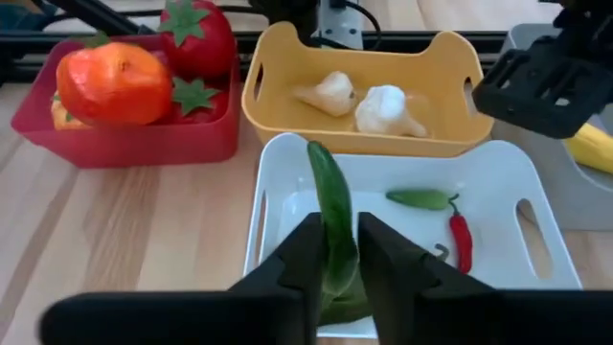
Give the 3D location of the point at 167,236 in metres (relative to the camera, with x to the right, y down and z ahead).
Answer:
(-0.129, 0.055, 0.278)

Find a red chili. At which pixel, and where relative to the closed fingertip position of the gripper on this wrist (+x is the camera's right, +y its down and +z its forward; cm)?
[462,235], offset (12.0, 3.3, 15.7)

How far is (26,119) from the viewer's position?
26.5 centimetres

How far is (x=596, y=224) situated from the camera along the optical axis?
10.50 inches

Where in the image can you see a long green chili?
(328, 205)

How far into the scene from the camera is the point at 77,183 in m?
0.31

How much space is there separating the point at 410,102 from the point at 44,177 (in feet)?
1.30

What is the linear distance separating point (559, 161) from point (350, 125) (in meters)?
0.19

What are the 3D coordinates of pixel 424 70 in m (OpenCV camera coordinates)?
(0.126, -0.115, 0.341)

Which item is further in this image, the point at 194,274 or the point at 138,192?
the point at 138,192

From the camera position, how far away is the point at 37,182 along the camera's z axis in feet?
1.01

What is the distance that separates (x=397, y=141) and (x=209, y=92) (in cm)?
17.4

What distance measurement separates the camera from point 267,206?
245mm

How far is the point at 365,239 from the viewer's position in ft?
0.29

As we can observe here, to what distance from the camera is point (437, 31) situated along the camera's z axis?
1.335 ft

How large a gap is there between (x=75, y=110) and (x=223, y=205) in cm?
13.7

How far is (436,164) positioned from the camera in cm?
26.0

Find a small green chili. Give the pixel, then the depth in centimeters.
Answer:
(420, 197), 28.6 centimeters

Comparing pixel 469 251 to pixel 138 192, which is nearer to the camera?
pixel 469 251

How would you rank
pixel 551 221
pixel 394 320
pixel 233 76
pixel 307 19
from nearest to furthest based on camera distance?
pixel 394 320 → pixel 551 221 → pixel 233 76 → pixel 307 19
